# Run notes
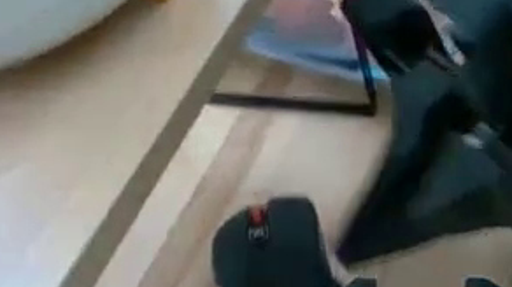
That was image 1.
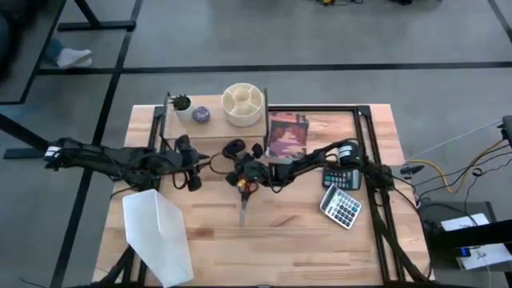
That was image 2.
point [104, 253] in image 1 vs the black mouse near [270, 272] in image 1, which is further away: the black mouse near [270, 272] in image 1
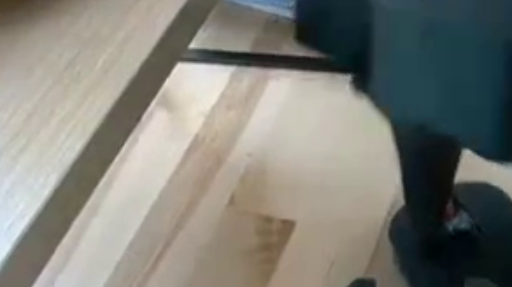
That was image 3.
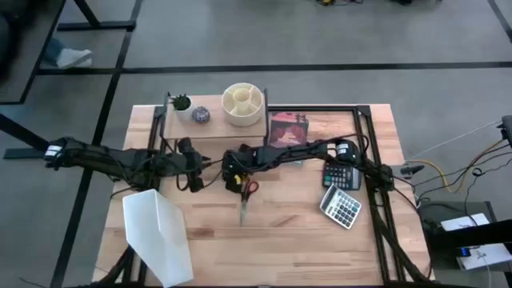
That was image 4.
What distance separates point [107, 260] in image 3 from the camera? about 33.3 cm
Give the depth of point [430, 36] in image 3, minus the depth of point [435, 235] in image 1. -9.1 cm
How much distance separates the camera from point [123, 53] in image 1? about 23.4 cm
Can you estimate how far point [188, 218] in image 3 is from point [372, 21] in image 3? about 21.5 cm
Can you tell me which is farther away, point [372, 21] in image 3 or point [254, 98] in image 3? point [254, 98] in image 3
